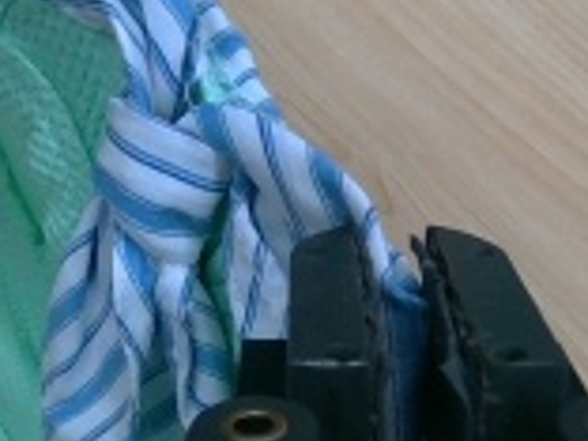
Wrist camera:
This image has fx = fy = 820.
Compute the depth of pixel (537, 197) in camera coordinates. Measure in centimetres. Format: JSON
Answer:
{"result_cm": 29.7}
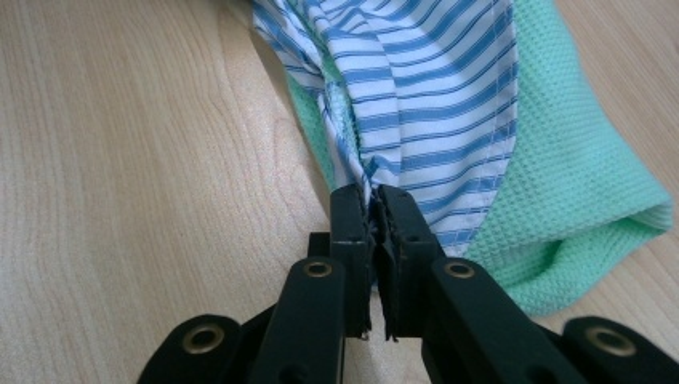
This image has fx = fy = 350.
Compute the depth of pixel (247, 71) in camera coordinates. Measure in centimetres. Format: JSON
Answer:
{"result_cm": 13.6}
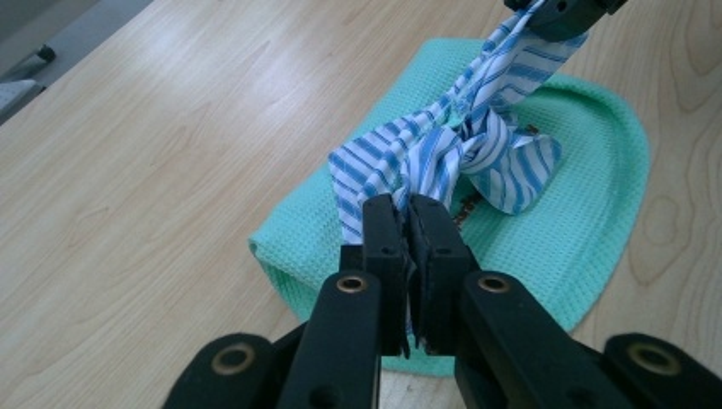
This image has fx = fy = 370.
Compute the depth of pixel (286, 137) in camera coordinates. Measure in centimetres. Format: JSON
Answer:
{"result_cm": 23.4}
